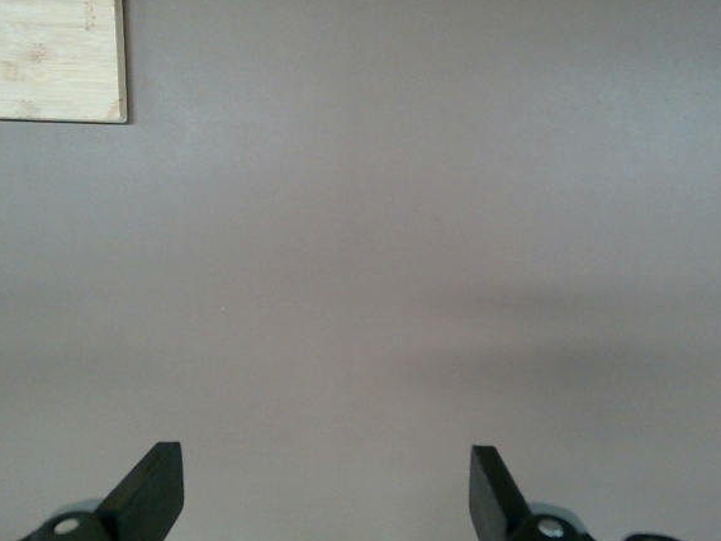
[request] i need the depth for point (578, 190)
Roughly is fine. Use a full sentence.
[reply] Relative to the camera, point (578, 190) sits at a depth of 54cm.
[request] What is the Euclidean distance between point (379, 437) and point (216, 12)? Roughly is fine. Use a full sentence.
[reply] Point (379, 437) and point (216, 12) sit about 51cm from each other.
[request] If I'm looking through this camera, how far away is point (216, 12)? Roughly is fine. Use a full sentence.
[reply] Point (216, 12) lies at roughly 51cm from the camera.
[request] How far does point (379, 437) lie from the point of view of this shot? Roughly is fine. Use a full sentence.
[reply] Measured from the camera, point (379, 437) is 59cm away.
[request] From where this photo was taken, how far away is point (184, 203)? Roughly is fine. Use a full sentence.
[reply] The distance from the camera to point (184, 203) is 54cm.
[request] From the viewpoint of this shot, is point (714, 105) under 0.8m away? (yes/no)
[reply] yes
